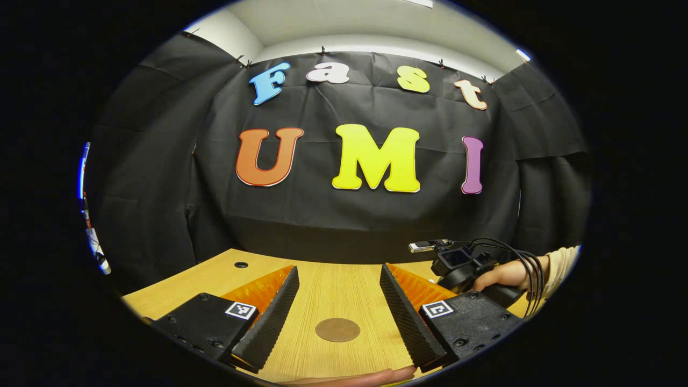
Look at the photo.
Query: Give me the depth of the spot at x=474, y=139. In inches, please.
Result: 23.2 in
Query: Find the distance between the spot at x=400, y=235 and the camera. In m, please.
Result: 0.620 m
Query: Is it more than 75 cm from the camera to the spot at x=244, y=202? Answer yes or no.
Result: no
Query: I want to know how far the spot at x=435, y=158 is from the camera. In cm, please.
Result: 61.5 cm
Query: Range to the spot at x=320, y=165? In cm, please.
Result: 61.4 cm
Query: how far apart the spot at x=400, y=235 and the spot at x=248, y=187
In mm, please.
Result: 625 mm
